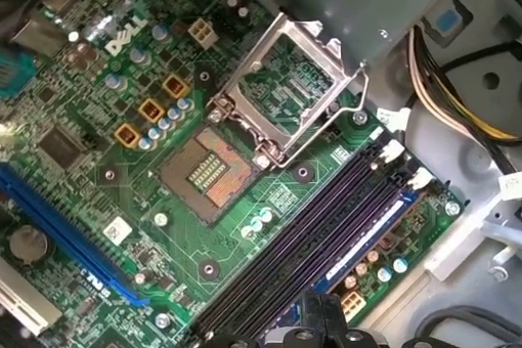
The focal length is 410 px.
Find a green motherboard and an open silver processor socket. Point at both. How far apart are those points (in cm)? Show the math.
Green motherboard: pixel (78, 150), depth ≈ 21.8 cm
Open silver processor socket: pixel (215, 170), depth ≈ 22.2 cm
Gap across the image ≈ 7.5 cm
Depth gap = 22.2 - 21.8 = 0.4 cm
Straight-line distance = √(gap across the image² + depth gap²) = √(7.5² + 0.4²) = 7.5 cm
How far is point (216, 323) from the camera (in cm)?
22.0
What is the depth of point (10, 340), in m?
0.216
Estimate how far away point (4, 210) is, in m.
0.218
